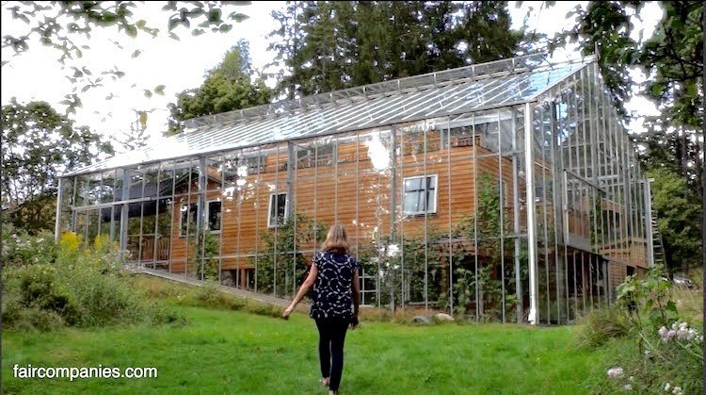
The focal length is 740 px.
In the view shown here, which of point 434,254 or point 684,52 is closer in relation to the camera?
point 684,52

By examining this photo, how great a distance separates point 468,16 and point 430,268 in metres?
11.4

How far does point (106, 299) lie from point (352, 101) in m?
13.2

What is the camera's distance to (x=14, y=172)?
926 inches

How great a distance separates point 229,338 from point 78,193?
49.8ft

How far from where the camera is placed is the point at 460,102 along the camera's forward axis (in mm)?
17766

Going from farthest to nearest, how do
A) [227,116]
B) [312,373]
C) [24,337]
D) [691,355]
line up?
[227,116]
[24,337]
[312,373]
[691,355]

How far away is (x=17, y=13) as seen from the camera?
5449 mm

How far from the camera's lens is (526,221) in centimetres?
1534

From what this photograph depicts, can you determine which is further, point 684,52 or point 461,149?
point 461,149

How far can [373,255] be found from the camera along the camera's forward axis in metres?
16.8

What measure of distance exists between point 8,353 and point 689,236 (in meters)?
26.5

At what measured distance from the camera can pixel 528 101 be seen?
51.8 feet

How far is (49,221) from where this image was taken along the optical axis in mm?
25391

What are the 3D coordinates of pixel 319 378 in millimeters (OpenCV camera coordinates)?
(-331, 1792, 7383)

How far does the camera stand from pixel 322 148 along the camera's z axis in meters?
18.6

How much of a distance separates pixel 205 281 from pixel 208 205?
2.43m

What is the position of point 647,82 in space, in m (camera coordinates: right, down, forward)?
(2.36, -0.92, 5.98)

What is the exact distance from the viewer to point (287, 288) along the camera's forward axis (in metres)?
17.8

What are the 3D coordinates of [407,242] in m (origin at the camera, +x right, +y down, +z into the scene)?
(1.19, 0.99, 16.36)

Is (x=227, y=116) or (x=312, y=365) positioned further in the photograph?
(x=227, y=116)

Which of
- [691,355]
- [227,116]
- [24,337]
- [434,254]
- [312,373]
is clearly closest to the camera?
[691,355]

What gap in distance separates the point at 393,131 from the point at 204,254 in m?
6.07
